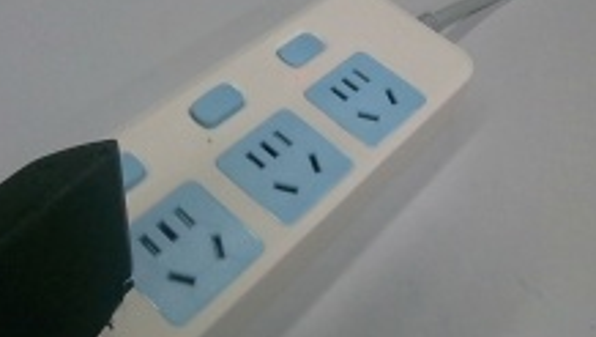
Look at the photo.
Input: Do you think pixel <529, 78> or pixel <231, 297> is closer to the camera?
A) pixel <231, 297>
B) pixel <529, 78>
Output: A
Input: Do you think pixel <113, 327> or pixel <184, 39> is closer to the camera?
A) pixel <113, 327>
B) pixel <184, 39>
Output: A
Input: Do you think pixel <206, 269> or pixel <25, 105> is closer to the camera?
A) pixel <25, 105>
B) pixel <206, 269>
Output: B
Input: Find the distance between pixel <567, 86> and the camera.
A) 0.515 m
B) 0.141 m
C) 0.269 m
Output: C
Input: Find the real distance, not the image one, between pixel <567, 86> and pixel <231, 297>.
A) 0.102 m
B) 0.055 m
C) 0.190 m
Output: C
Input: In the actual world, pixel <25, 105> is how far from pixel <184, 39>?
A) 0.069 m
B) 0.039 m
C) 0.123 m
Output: A
